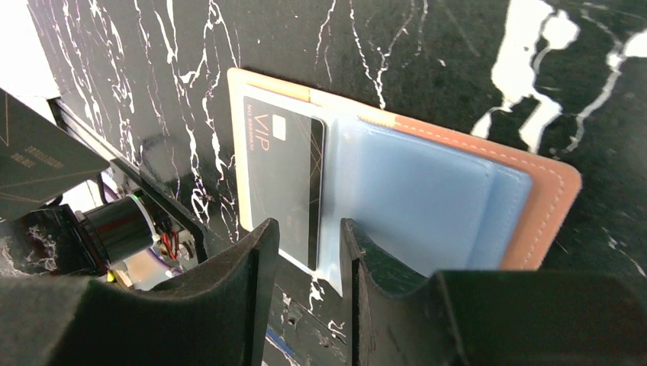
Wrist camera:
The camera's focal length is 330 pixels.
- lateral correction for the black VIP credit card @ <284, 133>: Left.
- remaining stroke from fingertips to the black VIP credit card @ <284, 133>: 1.6in.
